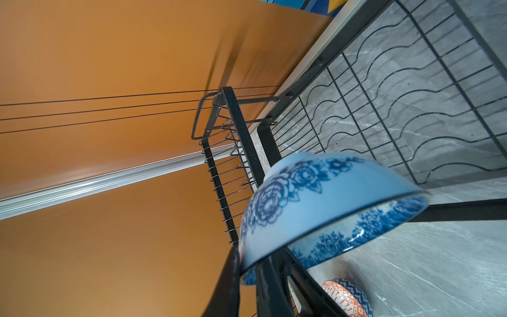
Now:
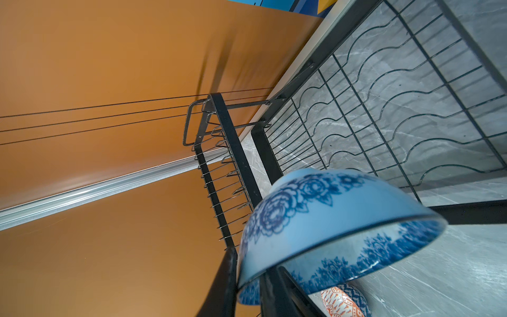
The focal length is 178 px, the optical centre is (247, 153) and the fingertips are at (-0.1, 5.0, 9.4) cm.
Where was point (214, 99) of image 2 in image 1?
[226, 92]
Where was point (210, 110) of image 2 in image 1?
[220, 103]
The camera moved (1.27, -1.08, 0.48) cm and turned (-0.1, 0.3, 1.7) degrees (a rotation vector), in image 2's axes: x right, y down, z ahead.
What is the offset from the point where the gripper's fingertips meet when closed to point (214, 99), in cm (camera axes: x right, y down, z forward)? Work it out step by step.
Match in image 1: (226, 92)
Lens distortion: small
Without the rotation = (226, 92) rotated by (0.1, -0.3, -1.7) degrees = (223, 92)
Parallax in x = 223 - 214 = 9 px, too small to triangulate
Estimated depth ~ 26.8 cm
Right of the camera ~ -5.0 cm
Down from the camera ~ -7.7 cm
From the fingertips = (right, down, depth) - fingertips = (-5.0, -7.7, 26.8) - (-0.1, 5.0, 9.4) = (-4.9, -12.7, 17.4) cm
Between the fingers? no
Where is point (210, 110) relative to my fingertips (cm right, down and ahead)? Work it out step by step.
Match in image 1: (220, 103)
Lens distortion: small
Without the rotation = (220, 103) rotated by (0.1, -0.3, -1.7) degrees = (218, 103)
Parallax in x = 218 - 210 = 8 px, too small to triangulate
Estimated depth ~ 30.9 cm
Right of the camera ~ -6.5 cm
Down from the camera ~ -7.1 cm
From the fingertips = (right, down, depth) - fingertips = (-6.5, -7.1, 30.9) - (-0.1, 5.0, 9.4) = (-6.4, -12.1, 21.5) cm
Between the fingers? no
